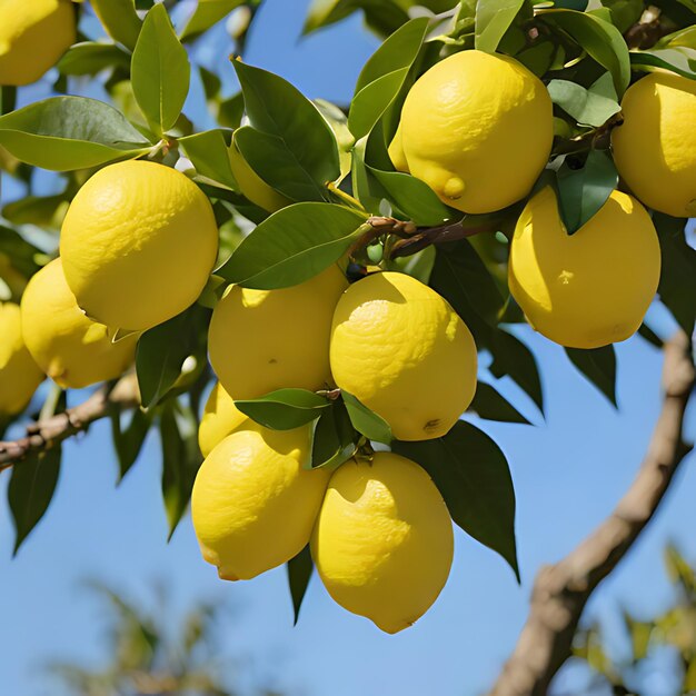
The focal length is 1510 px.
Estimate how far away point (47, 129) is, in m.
0.702
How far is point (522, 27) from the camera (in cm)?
70.1
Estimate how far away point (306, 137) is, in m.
0.692
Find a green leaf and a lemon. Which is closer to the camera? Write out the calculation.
Green leaf: at (471, 485), depth ≈ 73.1 cm
Lemon: at (383, 539), depth ≈ 65.2 cm
Comparison: 65.2 < 73.1
Answer: lemon
